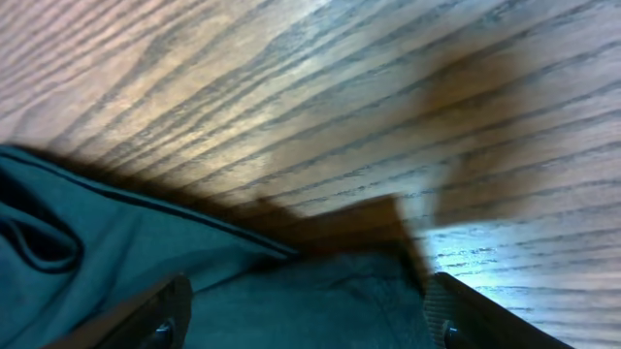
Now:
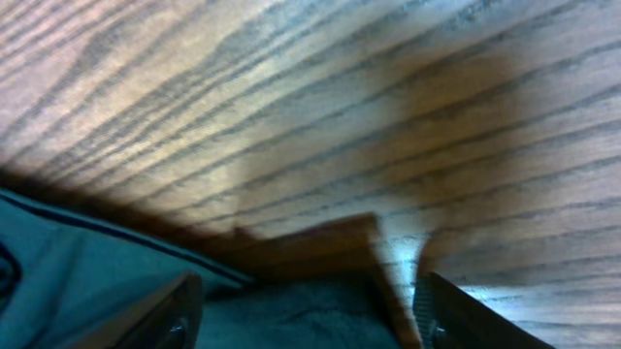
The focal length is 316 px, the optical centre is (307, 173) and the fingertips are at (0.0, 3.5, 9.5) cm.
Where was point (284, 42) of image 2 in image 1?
[327, 41]
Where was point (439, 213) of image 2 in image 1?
[464, 192]
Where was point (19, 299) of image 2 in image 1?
[86, 270]
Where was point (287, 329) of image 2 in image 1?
[328, 294]
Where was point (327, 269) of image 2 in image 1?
[363, 243]
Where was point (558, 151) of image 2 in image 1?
[575, 135]
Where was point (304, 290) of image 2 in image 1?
[345, 259]
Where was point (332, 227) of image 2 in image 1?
[367, 205]
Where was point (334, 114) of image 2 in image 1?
[371, 105]
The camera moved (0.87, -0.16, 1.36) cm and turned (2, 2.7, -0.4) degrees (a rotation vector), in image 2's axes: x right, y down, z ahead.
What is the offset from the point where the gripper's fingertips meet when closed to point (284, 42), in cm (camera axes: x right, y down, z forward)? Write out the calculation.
In image 1: (327, 41)
Lens distortion: small
Without the rotation = (327, 41) rotated by (-2, -2.7, 0.4) degrees = (313, 54)
Parallax in x = 313 - 284 = 29 px
Pixels from centre = 313 - 307 = 6 px
Depth = (focal length * move right - pixels from centre * move ahead) / parallax = (316 * 0.87 - 6 * 1.36) / 29 = (274.92 - 8.16) / 29 = 266.76 / 29 = 9.2 cm
Right of the camera = (x - centre x) * depth / focal length = (284 - 307) * 9.2 / 316 = -0.7 cm
Down from the camera = (y - centre y) * depth / focal length = (42 - 173) * 9.2 / 316 = -3.8 cm
Offset = (right, down, depth) - fingertips = (-0.7, -3.8, 9.2) - (0.0, 3.5, 9.5) = (-0.7, -7.3, -0.3) cm
If I closed now, would that point be between the fingertips? no
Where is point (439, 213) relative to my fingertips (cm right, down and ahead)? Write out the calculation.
In image 1: (464, 192)
Lens distortion: small
Without the rotation = (464, 192) rotated by (-2, -2.7, 0.4) degrees = (446, 204)
Parallax in y = 204 - 213 = -9 px, too small to triangulate
Depth ≈ 9.2 cm
Right of the camera = (x - centre x) * depth / focal length = (439 - 307) * 9.2 / 316 = 3.8 cm
Down from the camera = (y - centre y) * depth / focal length = (213 - 173) * 9.2 / 316 = 1.2 cm
Offset = (right, down, depth) - fingertips = (3.8, 1.2, 9.2) - (0.0, 3.5, 9.5) = (3.8, -2.3, -0.3) cm
If I closed now, would that point be between the fingertips? no
